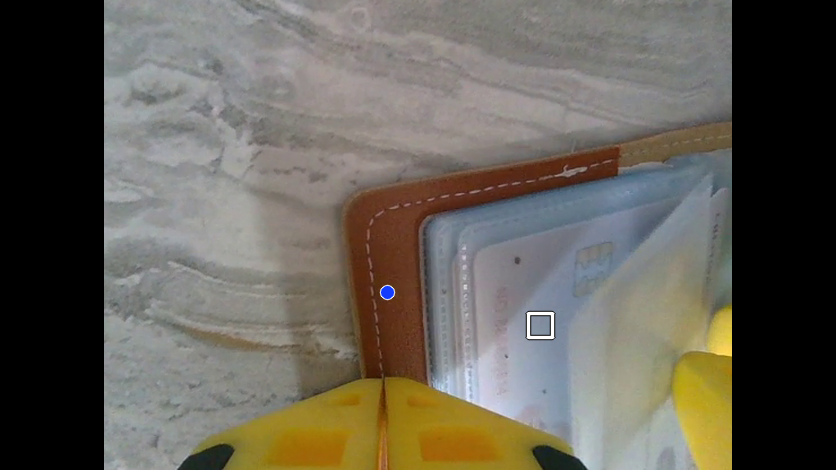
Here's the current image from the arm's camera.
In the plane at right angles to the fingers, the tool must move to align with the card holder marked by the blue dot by 0.001 m to the right and 0.026 m up.
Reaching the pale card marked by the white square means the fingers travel 0.033 m to the right, 0.015 m up and 0.007 m forward.
